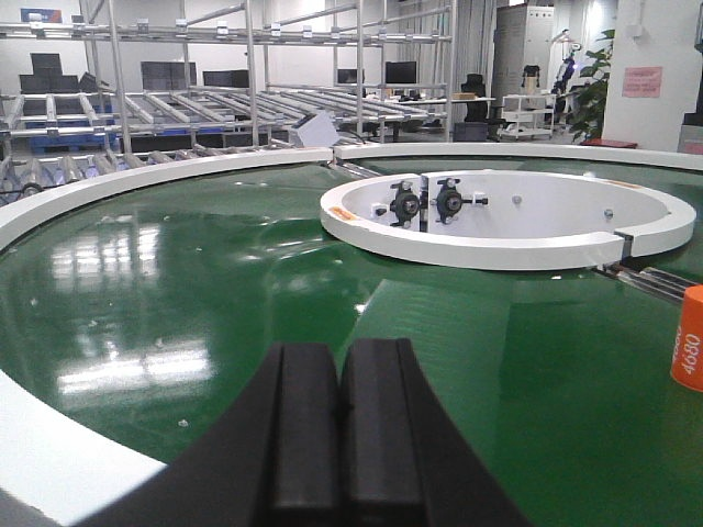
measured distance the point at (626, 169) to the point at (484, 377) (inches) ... 46.8
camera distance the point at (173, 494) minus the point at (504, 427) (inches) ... -12.7
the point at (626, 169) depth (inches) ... 56.4
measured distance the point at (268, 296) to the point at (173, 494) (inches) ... 22.2
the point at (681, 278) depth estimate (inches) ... 27.0
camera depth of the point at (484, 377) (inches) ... 18.2
